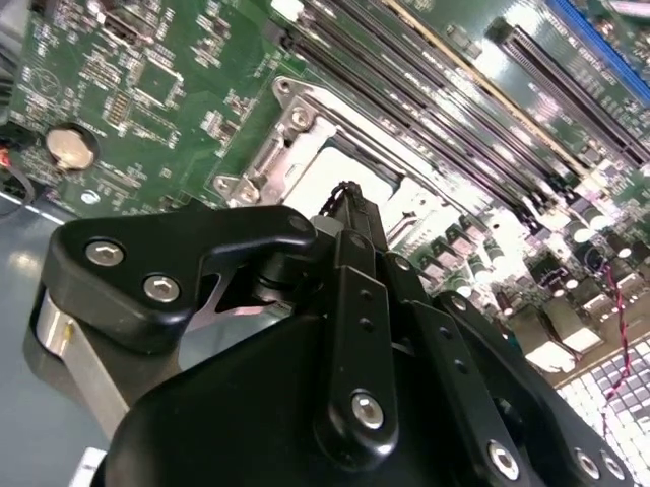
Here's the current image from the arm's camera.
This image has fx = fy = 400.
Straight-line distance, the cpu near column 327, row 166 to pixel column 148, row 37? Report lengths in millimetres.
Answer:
90
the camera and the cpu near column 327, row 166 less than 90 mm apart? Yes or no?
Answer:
no
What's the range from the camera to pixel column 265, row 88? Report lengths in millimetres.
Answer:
172
